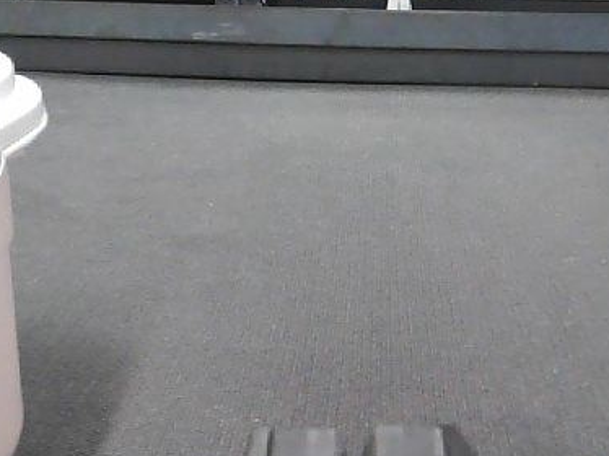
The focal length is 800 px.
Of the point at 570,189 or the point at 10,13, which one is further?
the point at 10,13

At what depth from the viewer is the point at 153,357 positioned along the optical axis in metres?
0.405

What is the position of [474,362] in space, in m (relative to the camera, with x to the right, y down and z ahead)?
(0.085, 0.067, 0.397)

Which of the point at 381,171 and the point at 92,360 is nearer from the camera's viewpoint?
the point at 92,360

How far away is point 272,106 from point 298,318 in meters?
0.447

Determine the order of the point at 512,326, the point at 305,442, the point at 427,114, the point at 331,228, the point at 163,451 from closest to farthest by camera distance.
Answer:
1. the point at 305,442
2. the point at 163,451
3. the point at 512,326
4. the point at 331,228
5. the point at 427,114

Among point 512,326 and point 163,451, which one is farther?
point 512,326

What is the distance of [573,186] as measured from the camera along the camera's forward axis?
2.067 feet

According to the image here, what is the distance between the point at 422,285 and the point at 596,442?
159 mm

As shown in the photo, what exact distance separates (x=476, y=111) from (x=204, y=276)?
44.6 cm

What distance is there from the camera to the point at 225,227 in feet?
1.850

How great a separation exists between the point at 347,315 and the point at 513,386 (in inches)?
4.06

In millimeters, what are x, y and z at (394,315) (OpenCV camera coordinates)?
(50, 48, 440)

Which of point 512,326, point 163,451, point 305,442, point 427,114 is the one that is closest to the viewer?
point 305,442

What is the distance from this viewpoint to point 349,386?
38.2 cm

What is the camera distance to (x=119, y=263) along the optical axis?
50.9 centimetres

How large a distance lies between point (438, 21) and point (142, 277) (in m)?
0.514

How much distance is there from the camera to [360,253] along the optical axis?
1.693 feet

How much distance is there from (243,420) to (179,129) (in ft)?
1.518

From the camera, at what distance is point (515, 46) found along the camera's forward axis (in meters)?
0.886

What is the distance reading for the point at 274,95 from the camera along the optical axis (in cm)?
89.7

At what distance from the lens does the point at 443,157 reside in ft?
2.297

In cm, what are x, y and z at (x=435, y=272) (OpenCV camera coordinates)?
(8.0, 2.7, 48.7)
